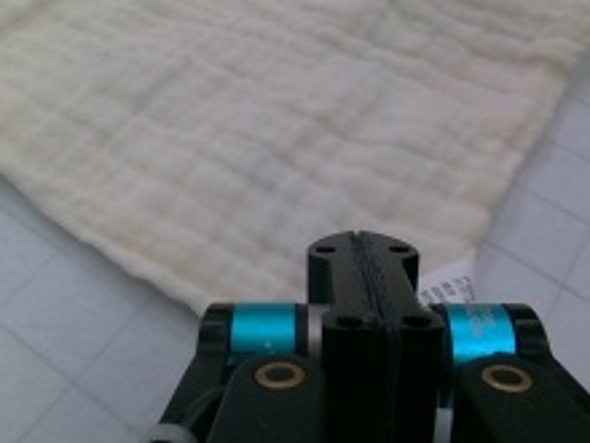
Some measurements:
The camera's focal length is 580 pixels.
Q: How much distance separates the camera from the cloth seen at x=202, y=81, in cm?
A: 16.0 centimeters
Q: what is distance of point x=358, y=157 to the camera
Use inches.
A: 5.8 inches
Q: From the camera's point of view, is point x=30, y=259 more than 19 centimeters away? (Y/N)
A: N
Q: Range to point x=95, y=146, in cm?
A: 14.5 centimeters
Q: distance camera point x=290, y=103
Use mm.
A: 158 millimeters
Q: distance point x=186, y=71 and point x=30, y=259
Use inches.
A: 2.6 inches
